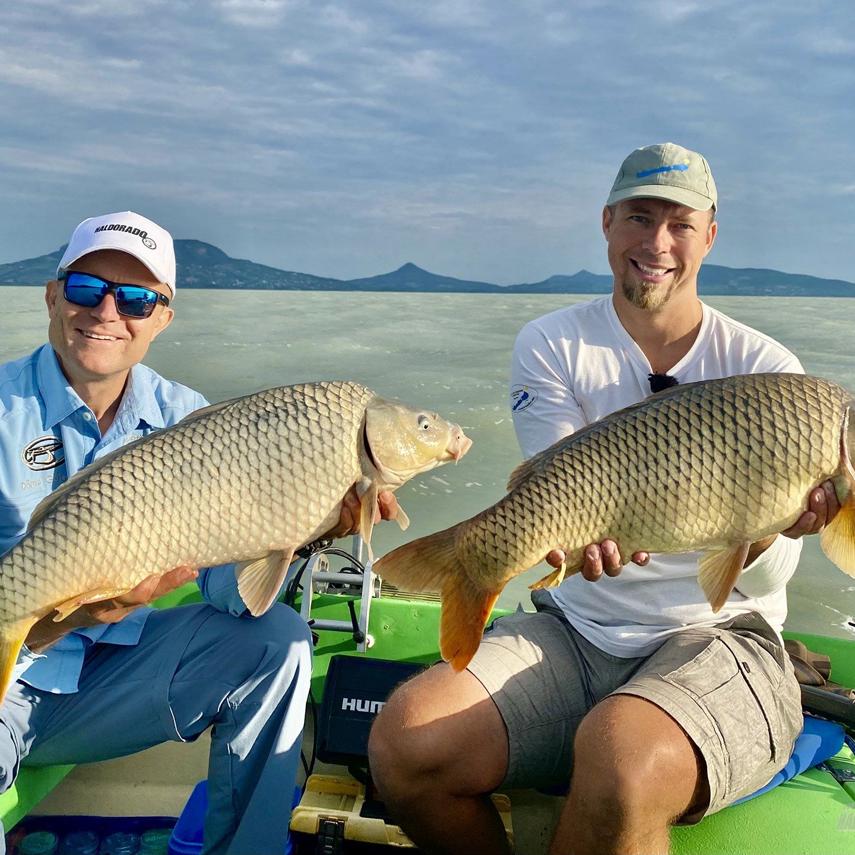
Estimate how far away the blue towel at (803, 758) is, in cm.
231.1
